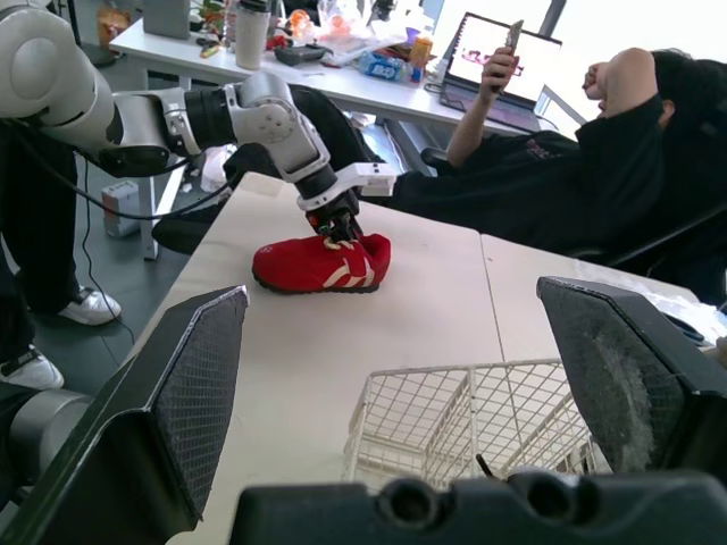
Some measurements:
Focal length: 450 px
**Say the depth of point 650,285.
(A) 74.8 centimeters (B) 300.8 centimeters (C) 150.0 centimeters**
(A)

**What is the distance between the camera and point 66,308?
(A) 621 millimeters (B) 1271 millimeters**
(B)

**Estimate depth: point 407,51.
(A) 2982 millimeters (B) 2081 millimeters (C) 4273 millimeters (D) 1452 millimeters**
(D)

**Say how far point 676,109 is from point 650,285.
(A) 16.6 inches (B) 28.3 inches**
(A)

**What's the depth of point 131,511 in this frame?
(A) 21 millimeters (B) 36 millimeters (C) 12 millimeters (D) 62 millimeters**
(D)

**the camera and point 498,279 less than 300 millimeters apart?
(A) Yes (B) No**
(B)

